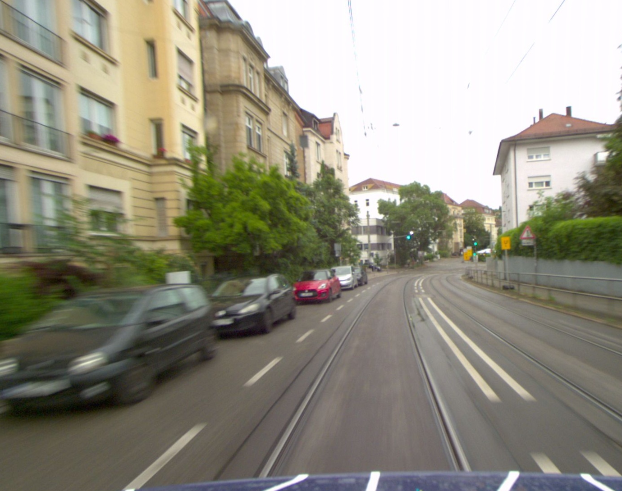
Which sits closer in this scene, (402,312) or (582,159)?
(402,312)

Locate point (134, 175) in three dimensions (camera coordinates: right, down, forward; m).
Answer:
(-7.13, -2.87, 18.92)

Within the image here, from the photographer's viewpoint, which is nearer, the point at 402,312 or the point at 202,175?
the point at 402,312

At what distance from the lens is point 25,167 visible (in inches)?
492

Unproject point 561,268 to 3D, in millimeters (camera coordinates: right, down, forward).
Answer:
(11735, 1057, 17459)

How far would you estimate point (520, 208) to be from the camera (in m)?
38.4

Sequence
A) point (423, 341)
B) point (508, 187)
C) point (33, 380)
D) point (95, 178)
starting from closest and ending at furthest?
point (33, 380) → point (423, 341) → point (95, 178) → point (508, 187)

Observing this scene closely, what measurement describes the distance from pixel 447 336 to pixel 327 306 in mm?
9079

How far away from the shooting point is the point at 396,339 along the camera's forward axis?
848 centimetres

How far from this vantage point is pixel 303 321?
12768 millimetres

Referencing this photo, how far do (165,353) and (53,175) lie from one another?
9655 millimetres

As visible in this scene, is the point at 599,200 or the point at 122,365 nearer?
the point at 122,365

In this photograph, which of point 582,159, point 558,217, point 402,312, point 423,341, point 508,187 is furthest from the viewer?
point 508,187

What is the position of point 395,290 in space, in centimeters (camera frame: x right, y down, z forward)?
(497, 259, 2273)

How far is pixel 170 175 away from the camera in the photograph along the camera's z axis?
19.8m

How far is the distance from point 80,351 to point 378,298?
572 inches

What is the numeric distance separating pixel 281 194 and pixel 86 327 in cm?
1332

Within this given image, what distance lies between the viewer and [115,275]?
40.7 ft

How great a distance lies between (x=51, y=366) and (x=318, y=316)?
30.6ft

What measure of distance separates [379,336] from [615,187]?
15.9 meters

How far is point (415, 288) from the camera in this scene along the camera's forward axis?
76.6ft

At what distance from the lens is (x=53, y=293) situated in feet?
32.3

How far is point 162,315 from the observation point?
6705 mm
